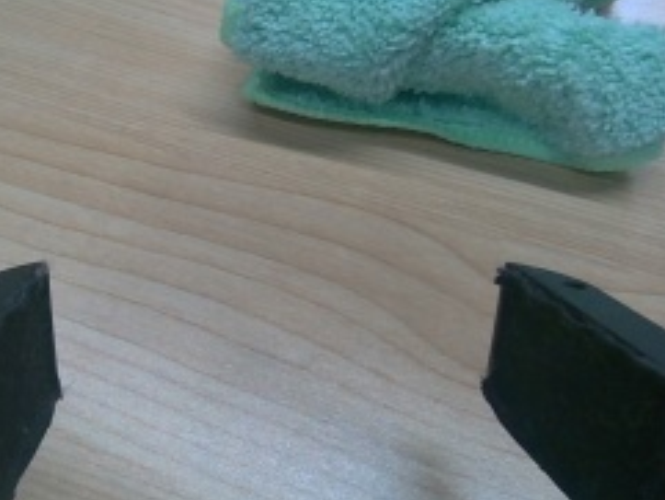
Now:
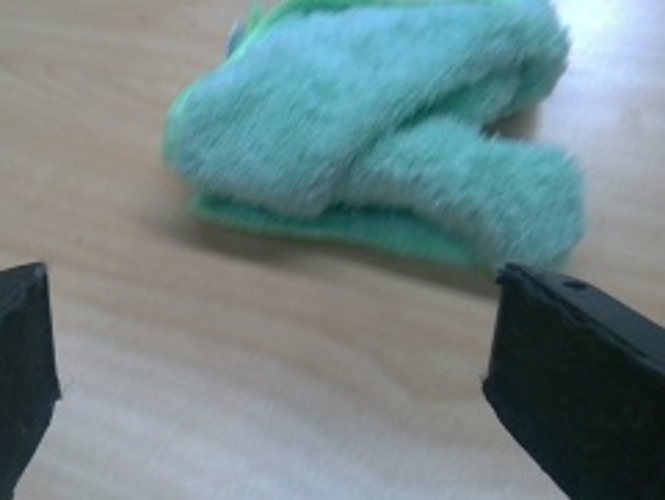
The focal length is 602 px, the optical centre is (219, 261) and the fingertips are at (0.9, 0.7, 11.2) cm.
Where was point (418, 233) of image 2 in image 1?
[494, 122]
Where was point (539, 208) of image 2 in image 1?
[638, 87]
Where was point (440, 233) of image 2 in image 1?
[520, 121]
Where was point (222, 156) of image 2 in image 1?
[290, 25]
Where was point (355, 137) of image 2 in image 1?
[438, 5]
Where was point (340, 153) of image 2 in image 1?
[422, 22]
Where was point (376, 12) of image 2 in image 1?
out of view
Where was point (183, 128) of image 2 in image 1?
out of view
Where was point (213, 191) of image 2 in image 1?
[277, 67]
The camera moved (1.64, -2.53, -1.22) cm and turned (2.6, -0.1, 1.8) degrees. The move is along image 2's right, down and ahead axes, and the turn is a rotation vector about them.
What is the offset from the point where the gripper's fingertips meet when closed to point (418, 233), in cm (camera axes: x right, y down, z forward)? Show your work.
Match in image 1: (494, 122)
Lens distortion: small
With the camera's turn undone = (494, 122) rotated by (-2.6, 0.1, -1.8) degrees = (489, 142)
Disparity in y = 142 − 233 = -91 px
Pixels from centre = 142 − 261 = -119 px
Depth = (focal length × move down − pixels from centre × move ahead) / disparity = (602 × (-2.53) − (-119) × (-1.22)) / (-91) = (-1523.06 − 145.18) / (-91) = -1668.24 / (-91) = 18.3 cm
Right of the camera = (x − centre x) × depth / focal length = (418 − 219) × 18.3 / 602 = 6.0 cm
Down from the camera = (y − centre y) × depth / focal length = (233 − 261) × 18.3 / 602 = -0.9 cm
From the fingertips = (right, down, depth) − fingertips = (6.0, -0.9, 18.3) − (0.9, 0.7, 11.2) = (5.1, -1.6, 7.1) cm
Would the fingertips close on that exact spot? no
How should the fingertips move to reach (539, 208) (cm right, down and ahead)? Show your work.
Match in image 1: (638, 87)
Lens distortion: small
With the camera's turn undone = (638, 87) rotated by (-2.6, 0.1, -1.8) degrees = (629, 103)
Disparity in y = 103 − 208 = -105 px
Pixels from centre = 103 − 261 = -158 px
Depth = (focal length × move down − pixels from centre × move ahead) / disparity = (602 × (-2.53) − (-158) × (-1.22)) / (-105) = (-1523.06 − 192.76) / (-105) = -1715.82 / (-105) = 16.3 cm
Right of the camera = (x − centre x) × depth / focal length = (539 − 219) × 16.3 / 602 = 8.7 cm
Down from the camera = (y − centre y) × depth / focal length = (208 − 261) × 16.3 / 602 = -1.4 cm
From the fingertips = (right, down, depth) − fingertips = (8.7, -1.4, 16.3) − (0.9, 0.7, 11.2) = (7.8, -2.1, 5.1) cm
Would the fingertips close on that exact spot? no
